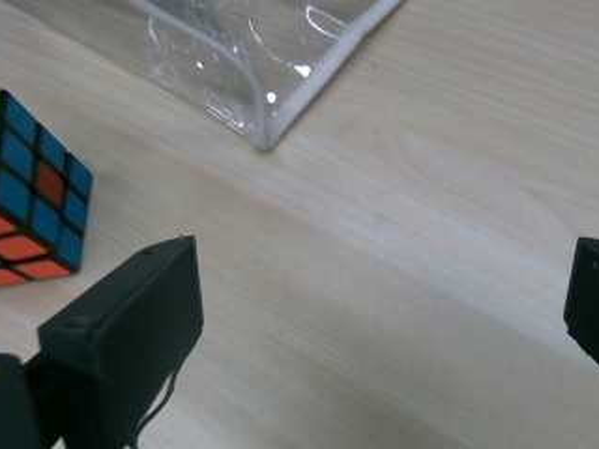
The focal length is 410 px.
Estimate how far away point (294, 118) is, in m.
0.224
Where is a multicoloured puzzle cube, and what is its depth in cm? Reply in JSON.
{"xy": [19, 182], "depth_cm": 15.1}
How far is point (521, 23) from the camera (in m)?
0.262
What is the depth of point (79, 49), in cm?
25.3
